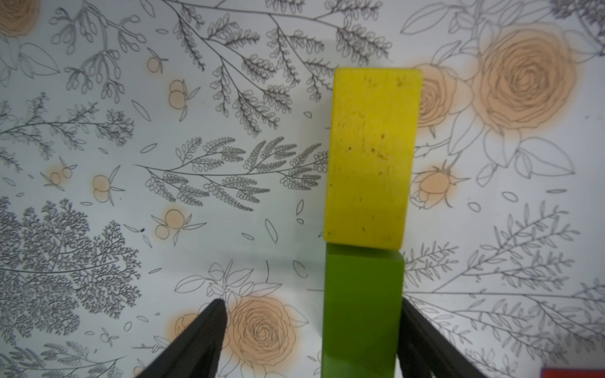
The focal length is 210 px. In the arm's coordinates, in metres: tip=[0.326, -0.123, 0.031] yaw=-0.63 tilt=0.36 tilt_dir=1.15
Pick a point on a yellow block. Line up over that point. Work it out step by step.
Yellow block: at (371, 157)
Spot straight below the gripper: (308, 282)
Offset right in the image ≈ 0.025 m
Offset up in the image ≈ 0.063 m
Image right, in the arm's axes = (cos(yaw), sin(yaw)) = (cos(-0.63), sin(-0.63)) = (0.808, -0.589)
Image up, in the arm's axes = (-sin(yaw), cos(yaw)) = (0.589, 0.808)
Move = offset right · image right + offset up · image up = 0.025 · (0.808, -0.589) + 0.063 · (0.589, 0.808) = (0.057, 0.036) m
Target = tip + move = (0.326, -0.123) + (0.057, 0.036) = (0.383, -0.087) m
Length of the move = √(0.057² + 0.036²) = 0.067 m
Lined up before moving (within 0.02 m)? 0.067 ≥ 0.02, so no
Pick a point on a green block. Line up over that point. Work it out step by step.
Green block: at (361, 310)
Spot straight below the gripper: (308, 282)
Offset right in the image ≈ 0.023 m
Offset up in the image ≈ 0.008 m (as if seen from straight overhead; perspective puts the point's pixel below the landing spot)
Image right, in the arm's axes = (cos(yaw), sin(yaw)) = (cos(-0.63), sin(-0.63)) = (0.808, -0.589)
Image up, in the arm's axes = (-sin(yaw), cos(yaw)) = (0.589, 0.808)
Move = offset right · image right + offset up · image up = 0.023 · (0.808, -0.589) + 0.008 · (0.589, 0.808) = (0.023, -0.007) m
Target = tip + move = (0.326, -0.123) + (0.023, -0.007) = (0.349, -0.130) m
Length of the move = √(0.023² + (-0.007)²) = 0.024 m
Lined up before moving (within 0.02 m)? 0.024 ≥ 0.02, so no
